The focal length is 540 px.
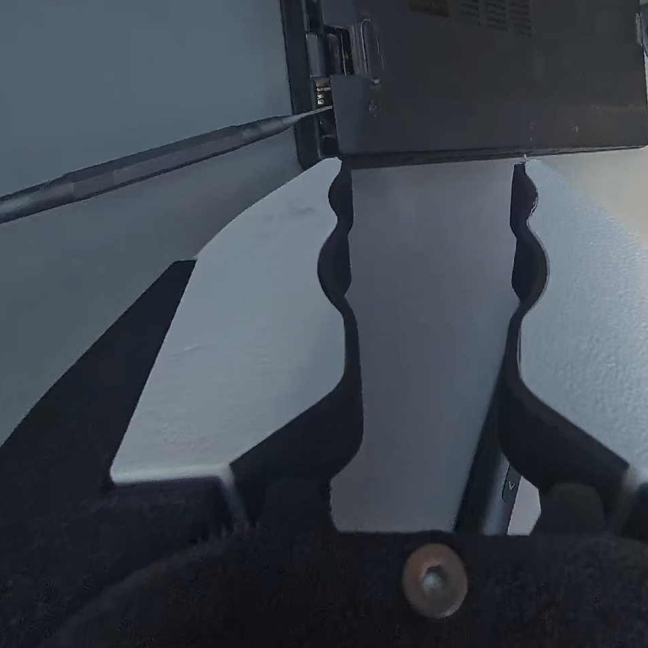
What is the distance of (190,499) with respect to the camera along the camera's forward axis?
69 millimetres

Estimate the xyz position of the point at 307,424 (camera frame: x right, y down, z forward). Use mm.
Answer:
(-1, 12, 74)

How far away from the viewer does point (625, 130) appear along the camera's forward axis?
0.758ft

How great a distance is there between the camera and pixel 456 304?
19.8cm

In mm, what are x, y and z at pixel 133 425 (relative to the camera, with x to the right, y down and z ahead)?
(-22, 11, 77)

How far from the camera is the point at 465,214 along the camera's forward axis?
19.6 centimetres

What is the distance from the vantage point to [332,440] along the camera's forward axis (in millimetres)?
79

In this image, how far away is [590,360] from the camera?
7.3 centimetres

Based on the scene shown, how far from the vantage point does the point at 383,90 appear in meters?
0.145

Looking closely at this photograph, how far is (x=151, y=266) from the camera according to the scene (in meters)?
0.141

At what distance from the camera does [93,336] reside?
137 mm

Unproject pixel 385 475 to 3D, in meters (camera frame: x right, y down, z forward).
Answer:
(0.023, 0.046, 0.190)

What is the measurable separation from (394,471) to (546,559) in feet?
0.457
